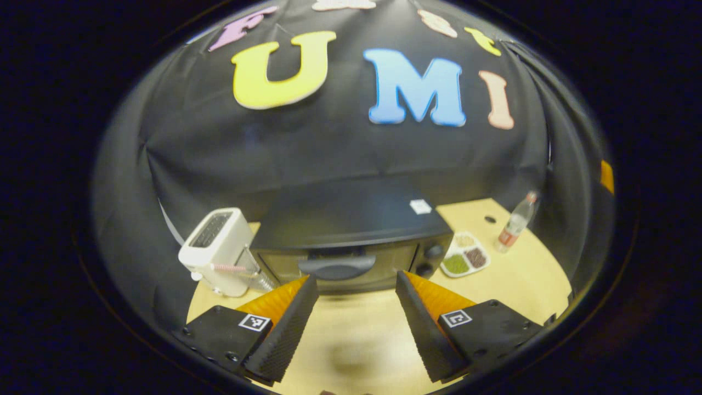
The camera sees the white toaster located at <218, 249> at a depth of 284 mm.
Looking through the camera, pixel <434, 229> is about 251 mm away.
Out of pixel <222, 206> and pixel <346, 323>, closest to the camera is pixel <346, 323>.
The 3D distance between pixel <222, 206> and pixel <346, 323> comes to 709 mm.
